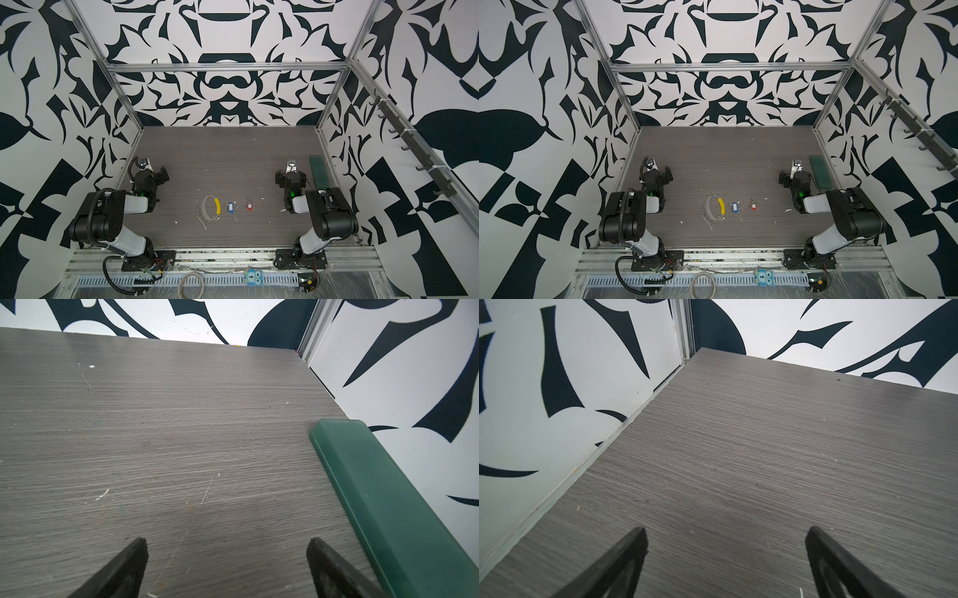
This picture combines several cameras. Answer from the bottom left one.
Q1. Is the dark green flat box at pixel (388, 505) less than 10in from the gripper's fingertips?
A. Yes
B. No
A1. A.

